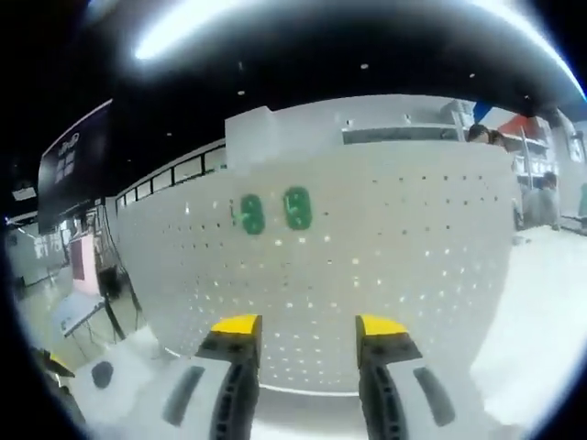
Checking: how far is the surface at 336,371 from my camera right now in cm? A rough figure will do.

22 cm.

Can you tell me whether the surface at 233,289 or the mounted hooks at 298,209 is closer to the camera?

The mounted hooks at 298,209.

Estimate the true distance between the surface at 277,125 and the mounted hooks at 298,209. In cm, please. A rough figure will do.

294 cm.

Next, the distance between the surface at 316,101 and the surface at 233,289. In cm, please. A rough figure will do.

302 cm.

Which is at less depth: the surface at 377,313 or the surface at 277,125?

The surface at 377,313.

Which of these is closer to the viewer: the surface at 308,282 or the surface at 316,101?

The surface at 308,282.

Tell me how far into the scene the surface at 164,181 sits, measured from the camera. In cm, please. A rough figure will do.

406 cm.

